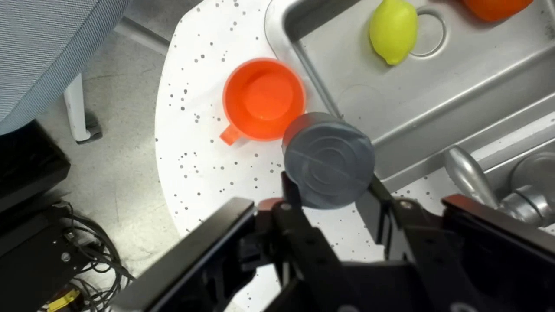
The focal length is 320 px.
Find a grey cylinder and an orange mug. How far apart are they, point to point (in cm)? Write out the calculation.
Grey cylinder: pixel (329, 162), depth ~ 14.3 cm
Orange mug: pixel (265, 99), depth ~ 25.2 cm
Difference in the image plane ~ 5.8 cm
Depth difference = 25.2 - 14.3 = 10.9 cm
Straight-line distance = sqrt(difference in the image plane**2 + depth difference**2) = sqrt(5.8**2 + 10.9**2) = 12.3 cm
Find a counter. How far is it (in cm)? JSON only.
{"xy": [204, 143], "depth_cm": 27.3}
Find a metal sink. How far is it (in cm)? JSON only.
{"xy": [368, 86], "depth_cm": 31.5}
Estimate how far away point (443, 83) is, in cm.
31.0
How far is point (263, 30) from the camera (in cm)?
24.5
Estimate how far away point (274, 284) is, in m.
0.295
